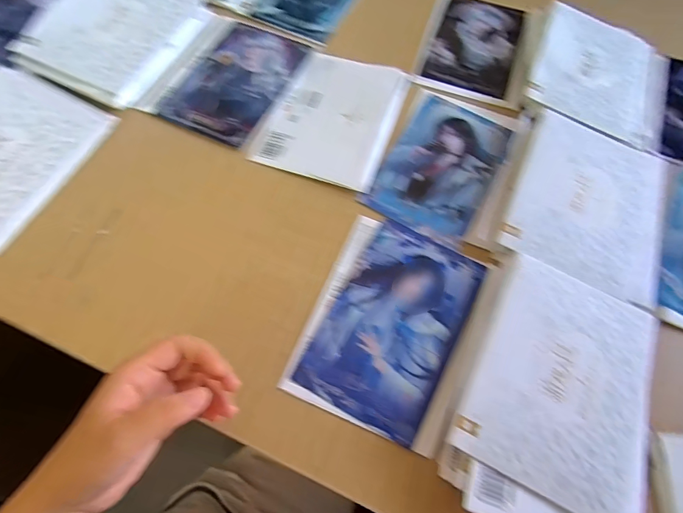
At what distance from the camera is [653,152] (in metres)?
0.436

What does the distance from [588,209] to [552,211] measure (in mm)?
42

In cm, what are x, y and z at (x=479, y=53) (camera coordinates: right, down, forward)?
(17.3, -25.3, 49.5)

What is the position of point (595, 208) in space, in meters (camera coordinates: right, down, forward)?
(0.247, -0.046, 0.387)

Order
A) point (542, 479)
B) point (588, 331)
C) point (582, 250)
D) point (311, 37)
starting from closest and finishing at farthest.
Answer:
point (542, 479)
point (588, 331)
point (582, 250)
point (311, 37)

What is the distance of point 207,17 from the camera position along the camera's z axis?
0.488 meters

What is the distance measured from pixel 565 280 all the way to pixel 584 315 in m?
0.032

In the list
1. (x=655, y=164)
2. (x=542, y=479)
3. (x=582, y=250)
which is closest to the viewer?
(x=542, y=479)

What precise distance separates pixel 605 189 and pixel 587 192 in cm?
2.1

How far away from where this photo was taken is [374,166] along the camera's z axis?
0.410 metres

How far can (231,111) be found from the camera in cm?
43.4

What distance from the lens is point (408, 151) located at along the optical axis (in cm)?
42.4

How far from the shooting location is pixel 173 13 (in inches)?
18.70

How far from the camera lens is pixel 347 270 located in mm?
361

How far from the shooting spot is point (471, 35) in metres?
0.511

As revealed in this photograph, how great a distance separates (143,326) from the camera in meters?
0.331

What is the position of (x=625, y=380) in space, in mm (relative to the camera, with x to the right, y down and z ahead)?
(225, 98, 315)

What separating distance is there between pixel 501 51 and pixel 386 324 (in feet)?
1.286

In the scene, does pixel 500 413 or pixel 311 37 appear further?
pixel 311 37

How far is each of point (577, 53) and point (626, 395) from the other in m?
0.388

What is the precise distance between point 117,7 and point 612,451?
64.1 cm

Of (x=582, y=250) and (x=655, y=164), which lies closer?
(x=582, y=250)

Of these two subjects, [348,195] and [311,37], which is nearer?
[348,195]
